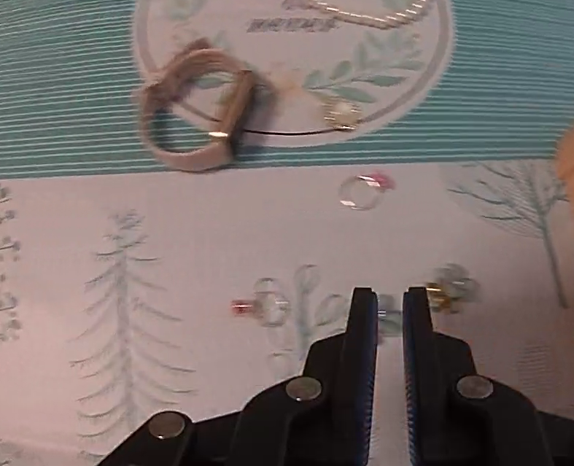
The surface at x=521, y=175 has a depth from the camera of 21.8 centimeters.
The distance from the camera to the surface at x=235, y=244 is 21.0 centimeters.
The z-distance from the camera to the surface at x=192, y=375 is 19.3 centimeters.
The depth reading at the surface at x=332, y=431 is 7.6 centimeters.
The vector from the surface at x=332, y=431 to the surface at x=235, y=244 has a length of 14.0 centimeters.
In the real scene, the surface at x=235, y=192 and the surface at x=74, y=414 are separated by 13.8 centimeters, point to point.
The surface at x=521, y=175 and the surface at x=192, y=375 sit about 19.7 centimeters from each other.
